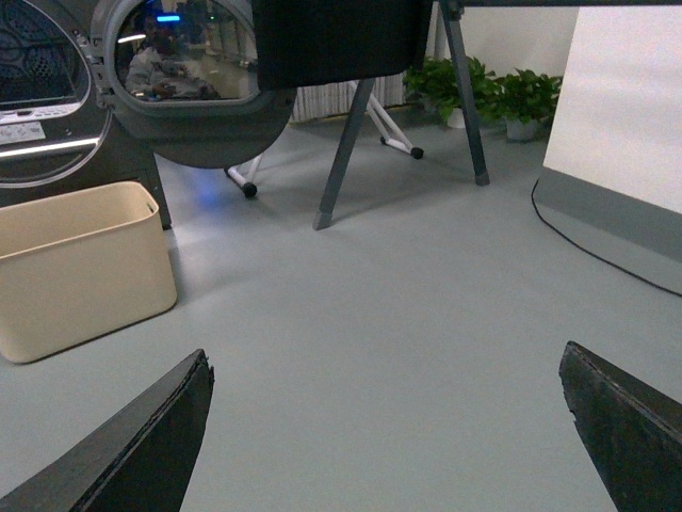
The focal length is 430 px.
**How far is pixel (x=181, y=467) away from pixel (x=88, y=482)? Answer in m.**
about 0.026 metres

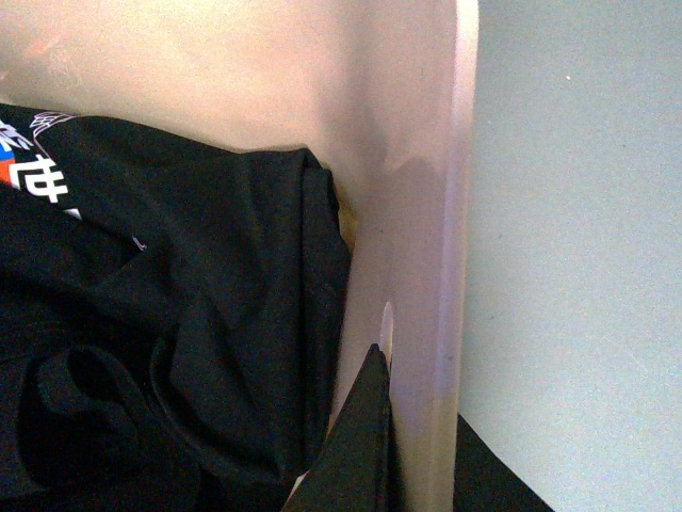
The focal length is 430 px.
**How far is pixel (x=504, y=372) away from pixel (x=252, y=269)? Answer in m.**
about 0.203 metres

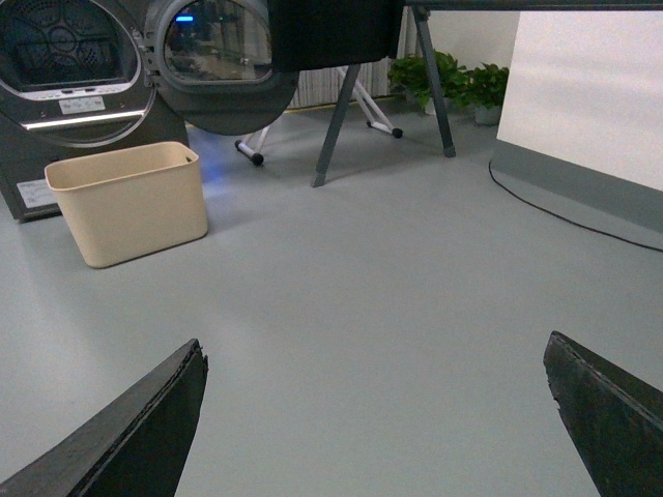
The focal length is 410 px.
**How far is pixel (x=128, y=97) away from pixel (x=599, y=369)? Answer in m.**
about 1.571 metres

